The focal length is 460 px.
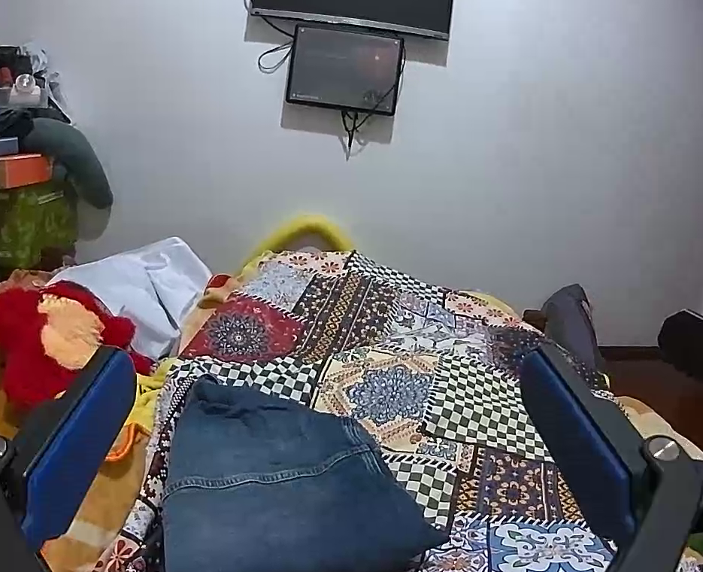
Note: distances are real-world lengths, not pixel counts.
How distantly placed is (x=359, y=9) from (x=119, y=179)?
1184 millimetres

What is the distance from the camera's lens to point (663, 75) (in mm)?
1609

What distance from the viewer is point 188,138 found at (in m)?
1.672

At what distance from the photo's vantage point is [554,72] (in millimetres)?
1612

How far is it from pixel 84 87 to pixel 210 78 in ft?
1.896

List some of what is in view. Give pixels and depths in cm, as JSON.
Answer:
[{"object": "red plush toy", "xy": [47, 335], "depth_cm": 61.5}, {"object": "white cloth", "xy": [146, 283], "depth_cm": 104.5}, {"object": "patchwork bedspread", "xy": [477, 389], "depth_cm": 69.9}]

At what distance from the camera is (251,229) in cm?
181.5

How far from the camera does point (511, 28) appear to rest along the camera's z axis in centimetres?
154.7

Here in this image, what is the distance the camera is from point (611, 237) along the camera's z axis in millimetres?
1872

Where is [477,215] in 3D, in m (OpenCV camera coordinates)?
(0.515, -0.276, 1.818)

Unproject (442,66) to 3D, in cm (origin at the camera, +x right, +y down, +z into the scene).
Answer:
(35.9, -82.6, 160.3)

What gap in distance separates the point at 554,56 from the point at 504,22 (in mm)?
255

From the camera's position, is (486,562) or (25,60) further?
(25,60)

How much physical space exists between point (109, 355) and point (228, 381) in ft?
1.910

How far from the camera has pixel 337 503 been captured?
1.367 feet

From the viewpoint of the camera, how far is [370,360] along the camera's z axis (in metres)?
0.755

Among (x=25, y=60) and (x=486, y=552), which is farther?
(x=25, y=60)

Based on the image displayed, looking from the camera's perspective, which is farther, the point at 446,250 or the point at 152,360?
the point at 446,250
